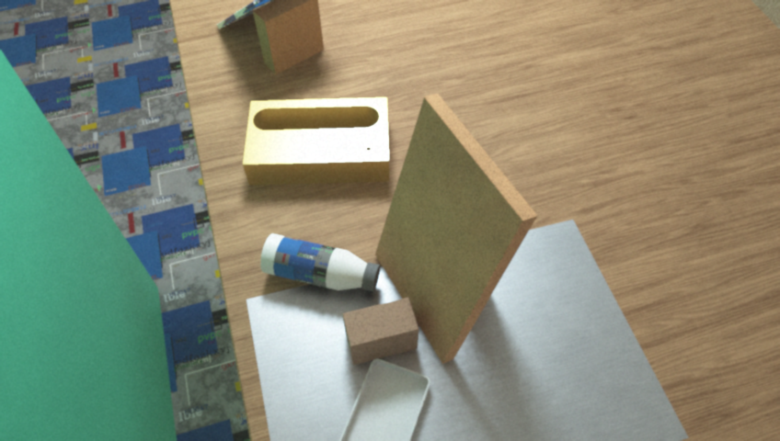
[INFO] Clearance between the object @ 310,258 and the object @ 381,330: 3.1 centimetres
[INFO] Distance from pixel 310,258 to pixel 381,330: 11.6 centimetres
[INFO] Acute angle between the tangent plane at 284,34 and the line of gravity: 0 degrees
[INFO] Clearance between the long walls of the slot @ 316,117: 3.9 centimetres
